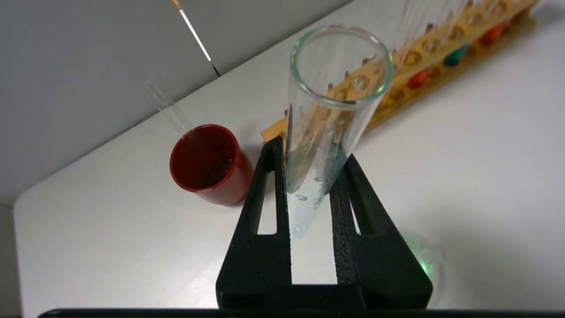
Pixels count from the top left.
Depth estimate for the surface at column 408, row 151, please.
368 mm
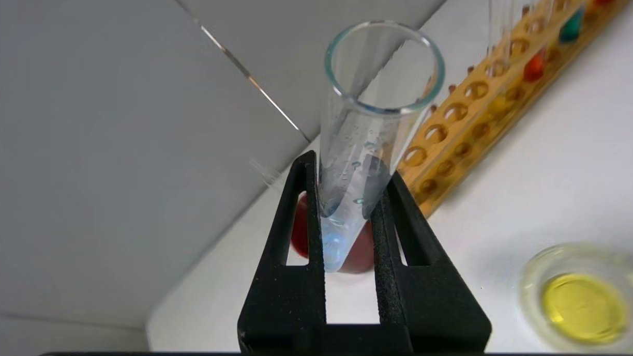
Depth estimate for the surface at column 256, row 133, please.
463 mm
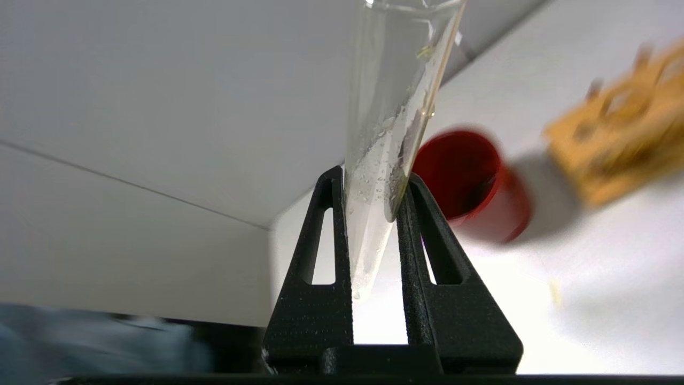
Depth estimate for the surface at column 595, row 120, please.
210 mm
